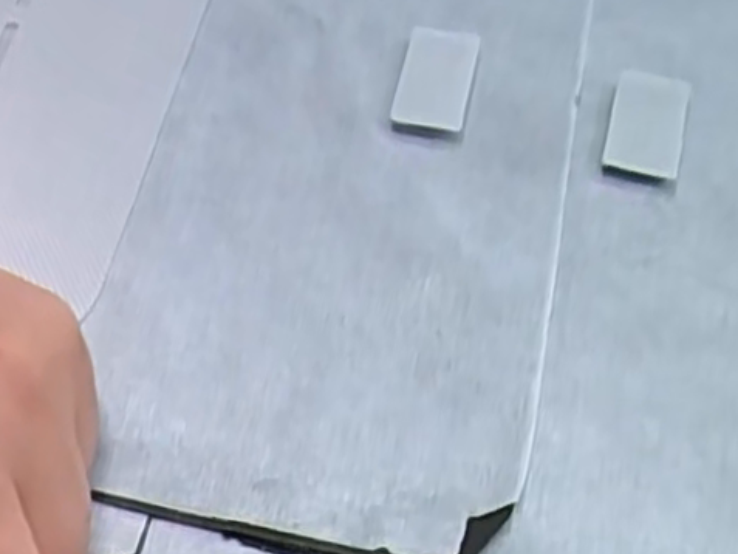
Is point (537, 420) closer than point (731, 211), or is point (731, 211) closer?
point (537, 420)

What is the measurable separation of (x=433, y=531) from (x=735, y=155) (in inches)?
5.25

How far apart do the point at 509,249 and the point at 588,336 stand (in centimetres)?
2.9

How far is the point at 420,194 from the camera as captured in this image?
253 mm

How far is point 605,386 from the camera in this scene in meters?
0.228

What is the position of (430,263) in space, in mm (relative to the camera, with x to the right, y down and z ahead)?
(15, -3, 244)

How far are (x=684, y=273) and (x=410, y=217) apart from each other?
66mm

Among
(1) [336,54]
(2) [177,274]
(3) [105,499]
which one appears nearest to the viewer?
(3) [105,499]

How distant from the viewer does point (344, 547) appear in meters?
0.206

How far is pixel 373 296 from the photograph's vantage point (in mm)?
237

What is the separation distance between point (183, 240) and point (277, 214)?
0.080 feet

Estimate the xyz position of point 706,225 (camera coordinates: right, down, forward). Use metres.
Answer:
(0.083, -0.013, 0.253)

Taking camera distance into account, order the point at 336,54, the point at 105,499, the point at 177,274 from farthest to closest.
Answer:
the point at 336,54
the point at 177,274
the point at 105,499

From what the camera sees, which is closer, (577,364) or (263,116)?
(577,364)

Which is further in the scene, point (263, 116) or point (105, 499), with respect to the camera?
point (263, 116)

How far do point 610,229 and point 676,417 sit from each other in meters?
0.051

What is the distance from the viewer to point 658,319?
237mm

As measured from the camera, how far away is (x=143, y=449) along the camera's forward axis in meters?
0.217

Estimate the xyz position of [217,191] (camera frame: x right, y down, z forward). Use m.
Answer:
(-0.038, -0.022, 0.250)

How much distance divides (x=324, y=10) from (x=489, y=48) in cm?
4.9

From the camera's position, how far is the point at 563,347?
23.2 cm

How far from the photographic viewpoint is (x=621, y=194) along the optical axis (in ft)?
0.851

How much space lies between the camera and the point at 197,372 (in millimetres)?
227
